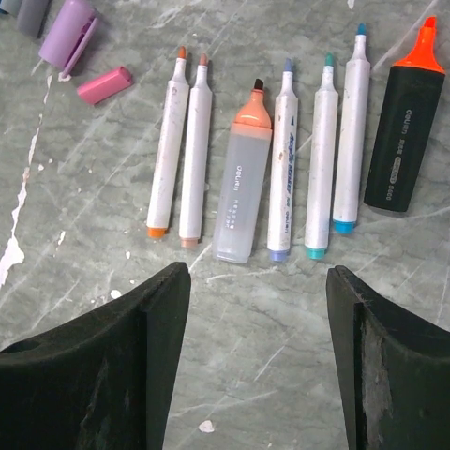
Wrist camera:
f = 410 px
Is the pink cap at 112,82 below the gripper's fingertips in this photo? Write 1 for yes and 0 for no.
0.

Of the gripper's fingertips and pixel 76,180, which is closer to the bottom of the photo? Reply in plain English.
The gripper's fingertips are nearer the bottom of the photo than pixel 76,180.

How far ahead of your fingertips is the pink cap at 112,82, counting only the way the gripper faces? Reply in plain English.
Close to 13.5 cm.

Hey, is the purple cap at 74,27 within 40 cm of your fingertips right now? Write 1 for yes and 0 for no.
1

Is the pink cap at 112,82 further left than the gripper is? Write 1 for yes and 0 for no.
1

